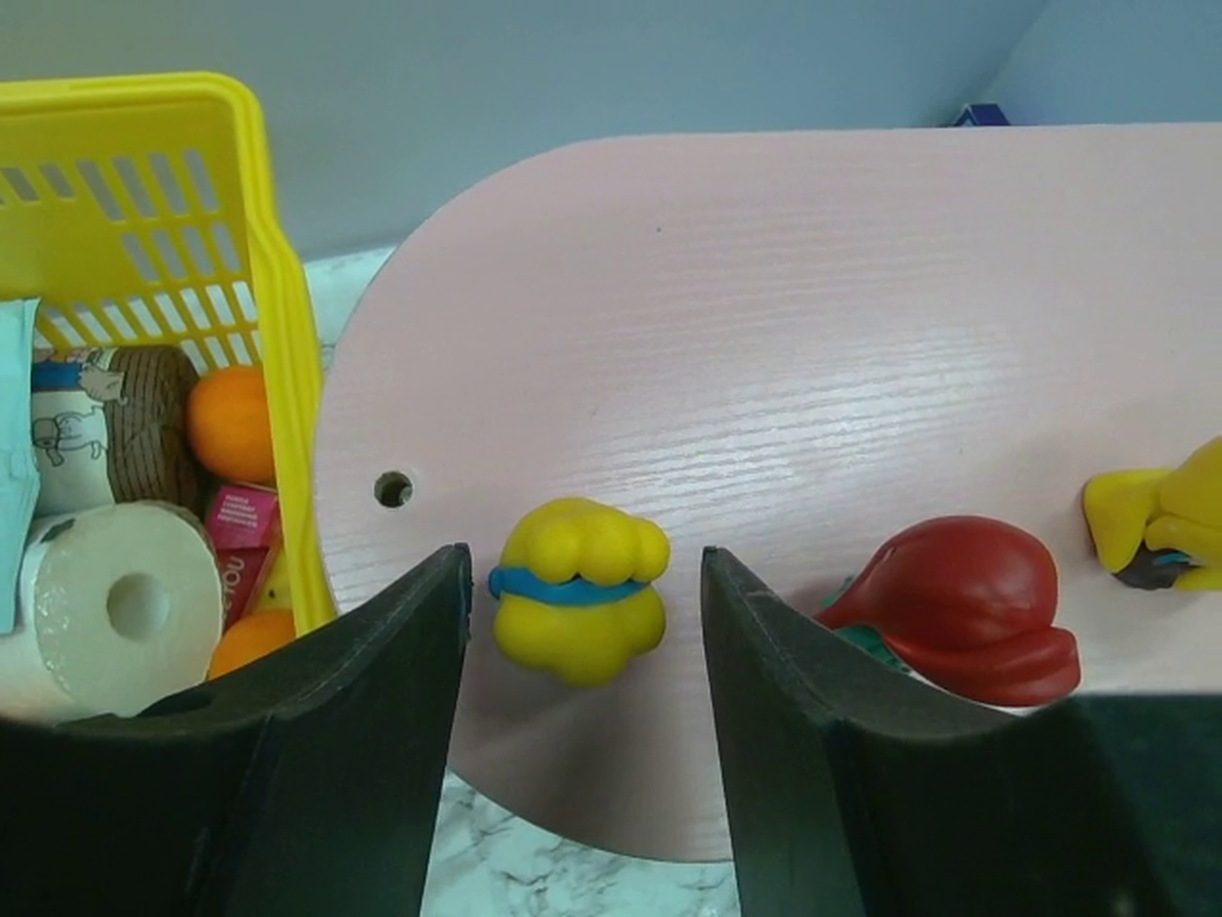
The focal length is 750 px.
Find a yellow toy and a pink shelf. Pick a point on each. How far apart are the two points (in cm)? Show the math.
Yellow toy: pixel (579, 616), depth ~ 12.7 cm
Pink shelf: pixel (802, 344), depth ~ 19.1 cm
Difference in the image plane ~ 7.8 cm
Depth difference = 19.1 - 12.7 = 6.4 cm
Straight-line distance = sqrt(difference in the image plane**2 + depth difference**2) = sqrt(7.8**2 + 6.4**2) = 10.1 cm
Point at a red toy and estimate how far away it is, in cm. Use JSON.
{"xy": [965, 608], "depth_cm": 12.8}
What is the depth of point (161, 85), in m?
0.330
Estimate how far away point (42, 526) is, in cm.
36.1
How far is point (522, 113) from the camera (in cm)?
52.9
